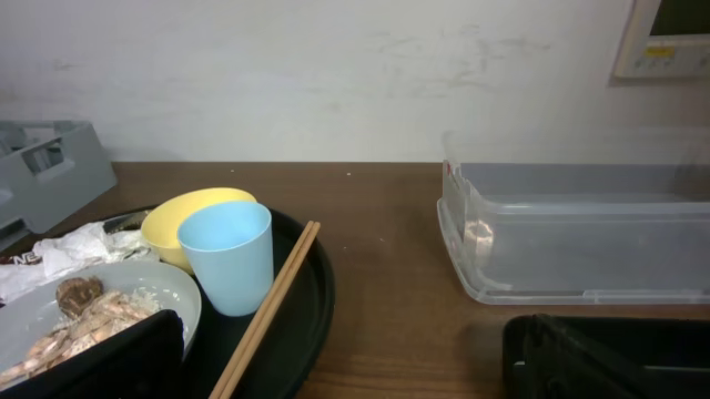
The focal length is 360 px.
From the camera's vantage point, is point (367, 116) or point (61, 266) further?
point (367, 116)

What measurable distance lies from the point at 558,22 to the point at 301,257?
18.73 inches

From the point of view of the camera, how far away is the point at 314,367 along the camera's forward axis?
27.9 cm

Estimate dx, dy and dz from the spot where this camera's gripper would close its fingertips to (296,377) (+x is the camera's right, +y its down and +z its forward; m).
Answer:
(-0.038, 0.090, 0.154)

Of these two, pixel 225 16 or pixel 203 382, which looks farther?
pixel 225 16

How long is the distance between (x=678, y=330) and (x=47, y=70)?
879 mm

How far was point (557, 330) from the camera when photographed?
81 mm

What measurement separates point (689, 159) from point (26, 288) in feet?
2.410

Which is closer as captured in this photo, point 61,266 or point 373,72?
point 61,266

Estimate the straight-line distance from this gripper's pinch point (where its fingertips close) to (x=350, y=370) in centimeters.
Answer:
20.6

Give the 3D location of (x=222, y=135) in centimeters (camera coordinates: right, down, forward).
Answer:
(-22.7, -11.0, 63.2)

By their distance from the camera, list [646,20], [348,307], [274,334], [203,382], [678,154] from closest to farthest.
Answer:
[203,382] < [274,334] < [348,307] < [678,154] < [646,20]

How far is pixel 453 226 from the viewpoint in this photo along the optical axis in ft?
1.263

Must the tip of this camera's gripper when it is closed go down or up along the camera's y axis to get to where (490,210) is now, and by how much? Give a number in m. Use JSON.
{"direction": "up", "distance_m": 0.026}

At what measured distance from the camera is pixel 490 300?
0.326 metres

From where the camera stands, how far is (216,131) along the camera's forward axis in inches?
24.73

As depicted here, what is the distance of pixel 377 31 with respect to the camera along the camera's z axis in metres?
0.526

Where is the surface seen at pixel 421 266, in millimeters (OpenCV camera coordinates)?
(73, 72, 381)

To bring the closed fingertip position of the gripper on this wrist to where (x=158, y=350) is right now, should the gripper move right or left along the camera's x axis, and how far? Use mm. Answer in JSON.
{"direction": "left", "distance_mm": 45}

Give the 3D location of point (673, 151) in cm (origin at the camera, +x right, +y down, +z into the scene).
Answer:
(39.8, -5.8, 44.0)

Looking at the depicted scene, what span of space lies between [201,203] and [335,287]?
7.86 inches

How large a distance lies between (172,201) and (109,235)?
0.072 metres

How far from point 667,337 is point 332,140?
0.488 meters

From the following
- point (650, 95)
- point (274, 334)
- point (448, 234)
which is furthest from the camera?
point (650, 95)

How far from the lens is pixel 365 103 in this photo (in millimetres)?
580

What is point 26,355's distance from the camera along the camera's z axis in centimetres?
29.4

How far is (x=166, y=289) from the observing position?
34.1cm
